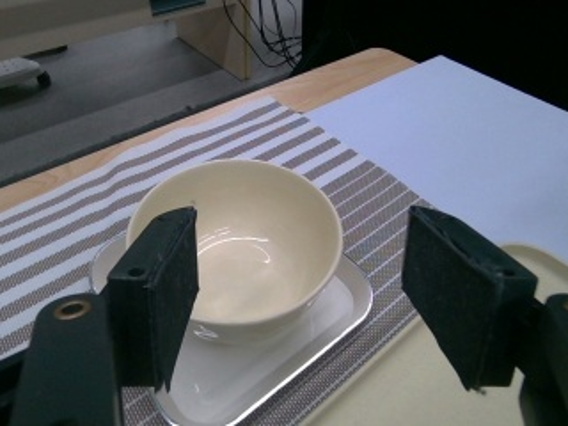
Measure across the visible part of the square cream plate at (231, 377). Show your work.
Actual size: about 14.3 cm
Edges: (157, 405), (371, 298)
Apparent size = sqrt((371 - 157)^2 + (405 - 298)^2) = 239 px
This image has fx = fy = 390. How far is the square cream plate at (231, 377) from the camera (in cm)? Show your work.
Distance from the camera = focal length * actual size / apparent size = 390 * 14.3 / 239 = 23.3 cm
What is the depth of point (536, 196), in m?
0.34
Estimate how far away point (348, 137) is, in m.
0.40
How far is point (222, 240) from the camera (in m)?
0.27
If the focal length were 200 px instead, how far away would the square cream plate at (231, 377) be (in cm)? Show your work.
Distance from the camera = focal length * actual size / apparent size = 200 * 14.3 / 239 = 12.0 cm
